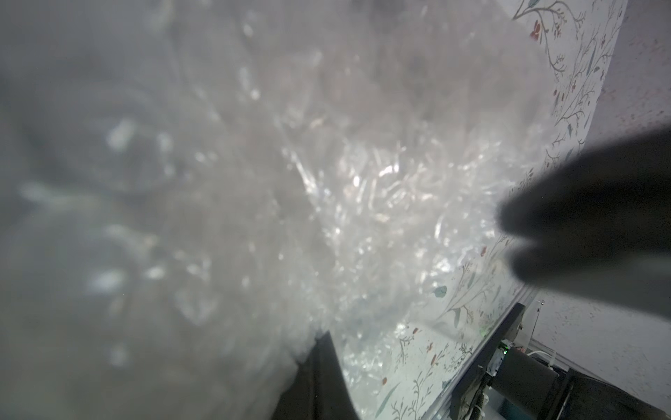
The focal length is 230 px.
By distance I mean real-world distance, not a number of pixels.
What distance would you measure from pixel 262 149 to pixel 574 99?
0.353 m

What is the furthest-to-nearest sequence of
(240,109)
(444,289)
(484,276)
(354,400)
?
1. (484,276)
2. (444,289)
3. (354,400)
4. (240,109)

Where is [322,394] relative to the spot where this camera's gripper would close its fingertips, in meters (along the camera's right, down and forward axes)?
(0.000, -0.004, -0.033)

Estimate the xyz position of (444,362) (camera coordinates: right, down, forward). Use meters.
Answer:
(0.133, 0.157, 0.254)

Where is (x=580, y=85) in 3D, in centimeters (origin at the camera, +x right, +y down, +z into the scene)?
(27.5, -12.2, 24.8)

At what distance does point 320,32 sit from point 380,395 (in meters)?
0.216

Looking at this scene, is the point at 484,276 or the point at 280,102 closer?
the point at 280,102

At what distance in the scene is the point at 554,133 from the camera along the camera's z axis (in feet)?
0.763

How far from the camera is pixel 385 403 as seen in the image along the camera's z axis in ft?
0.624

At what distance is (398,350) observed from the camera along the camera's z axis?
0.175 meters

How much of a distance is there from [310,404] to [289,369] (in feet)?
0.085

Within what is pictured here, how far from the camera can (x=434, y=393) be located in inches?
10.37

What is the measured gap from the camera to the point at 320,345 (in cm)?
8.1

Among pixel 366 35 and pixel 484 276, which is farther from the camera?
pixel 484 276

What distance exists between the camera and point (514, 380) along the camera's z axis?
31.8 centimetres

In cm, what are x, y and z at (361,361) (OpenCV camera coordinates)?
(2.2, 8.0, 13.1)

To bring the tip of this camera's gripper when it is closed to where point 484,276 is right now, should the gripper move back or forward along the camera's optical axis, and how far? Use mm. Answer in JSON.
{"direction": "forward", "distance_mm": 159}

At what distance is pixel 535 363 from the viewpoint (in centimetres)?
31.4

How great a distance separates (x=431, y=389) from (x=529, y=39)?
0.302 metres

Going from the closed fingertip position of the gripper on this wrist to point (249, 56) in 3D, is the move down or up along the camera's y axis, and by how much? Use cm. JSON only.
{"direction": "up", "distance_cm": 8.4}

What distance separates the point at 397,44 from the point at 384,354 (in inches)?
6.31

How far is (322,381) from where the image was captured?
6.7cm

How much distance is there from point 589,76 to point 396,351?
13.68 inches

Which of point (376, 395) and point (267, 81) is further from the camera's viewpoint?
point (376, 395)

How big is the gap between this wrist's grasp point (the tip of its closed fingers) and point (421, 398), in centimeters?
22.5

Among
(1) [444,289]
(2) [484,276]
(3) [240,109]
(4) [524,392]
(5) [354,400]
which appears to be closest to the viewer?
(3) [240,109]

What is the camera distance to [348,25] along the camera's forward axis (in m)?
0.065
